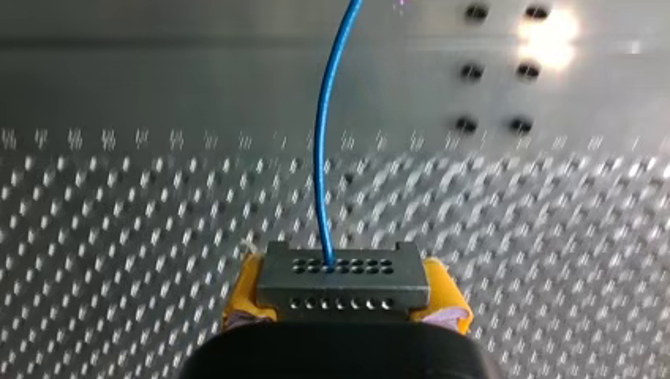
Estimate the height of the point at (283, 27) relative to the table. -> 0.000 m.
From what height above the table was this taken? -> 0.266 m.
